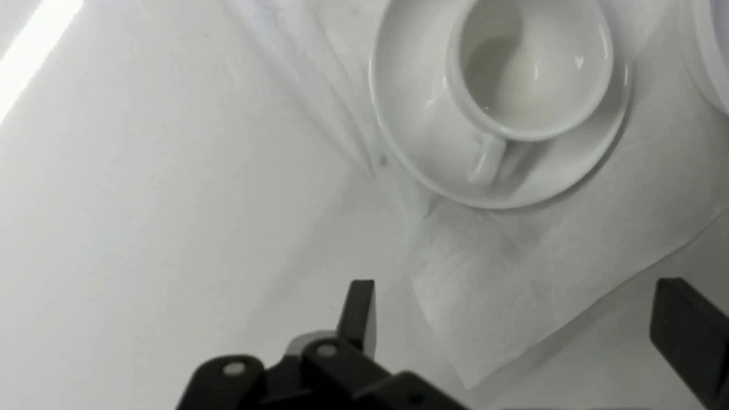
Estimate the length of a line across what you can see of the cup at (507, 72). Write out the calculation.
Physical span ~ 8.1 cm
Opposite edges: (434, 122), (600, 10)
Span in pixels = sqrt((600 - 434)**2 + (122 - 10)**2) = 200 px
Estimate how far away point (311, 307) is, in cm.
24.9
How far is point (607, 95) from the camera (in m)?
0.239
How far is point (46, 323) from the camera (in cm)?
23.5
